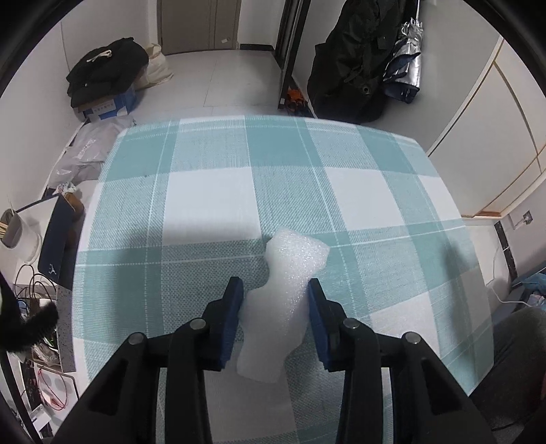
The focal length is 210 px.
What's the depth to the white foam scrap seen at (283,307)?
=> about 11.2 centimetres
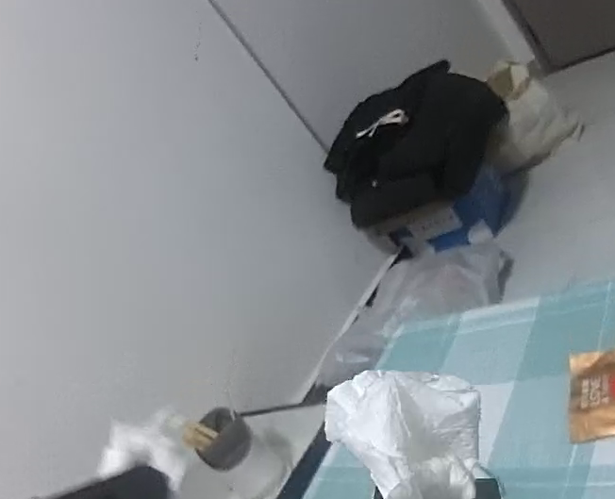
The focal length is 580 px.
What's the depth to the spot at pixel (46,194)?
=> about 107.3 centimetres
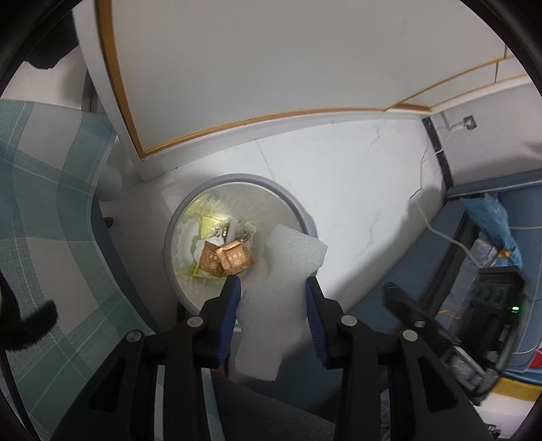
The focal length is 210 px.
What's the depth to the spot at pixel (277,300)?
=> about 11.3 centimetres
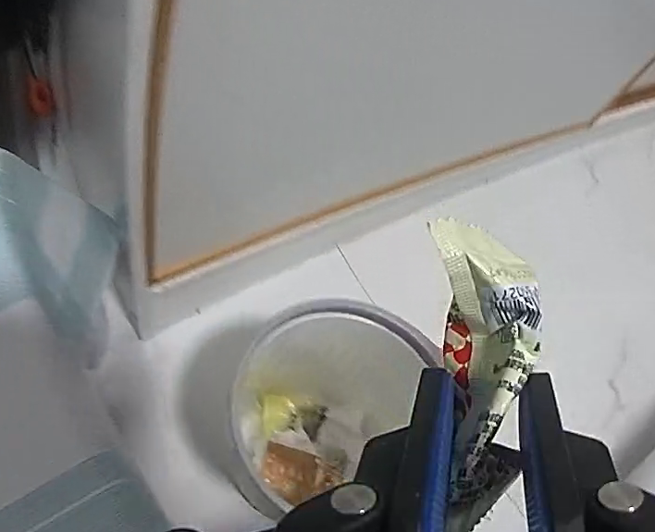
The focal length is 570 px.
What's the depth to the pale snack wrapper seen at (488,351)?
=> about 11.4 centimetres
